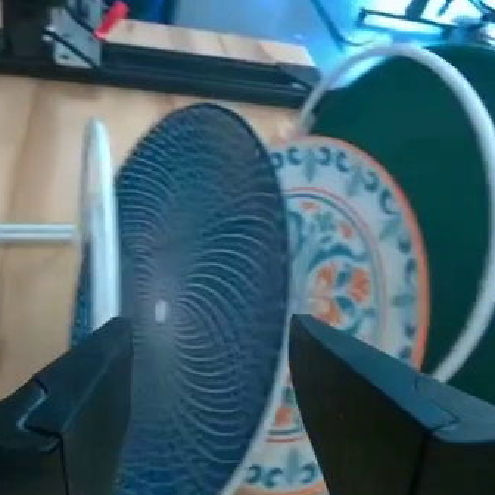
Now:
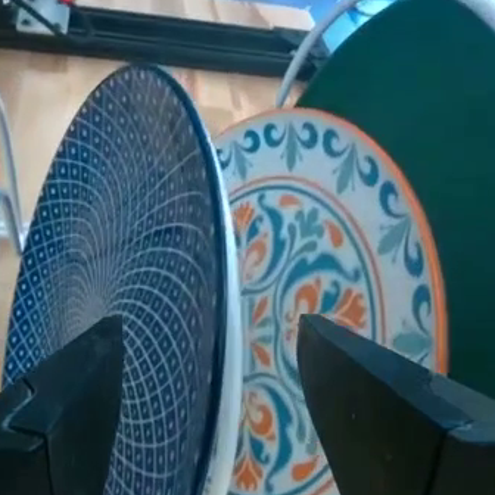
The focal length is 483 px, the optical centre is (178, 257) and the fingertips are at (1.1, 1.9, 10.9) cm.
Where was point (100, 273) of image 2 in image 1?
[165, 262]
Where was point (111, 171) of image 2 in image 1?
[173, 183]
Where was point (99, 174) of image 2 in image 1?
[162, 185]
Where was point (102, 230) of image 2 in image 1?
[165, 229]
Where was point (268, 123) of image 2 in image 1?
[291, 147]
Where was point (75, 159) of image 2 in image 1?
[139, 174]
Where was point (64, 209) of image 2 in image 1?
[128, 213]
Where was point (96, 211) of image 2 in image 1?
[159, 214]
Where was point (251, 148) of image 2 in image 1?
[277, 166]
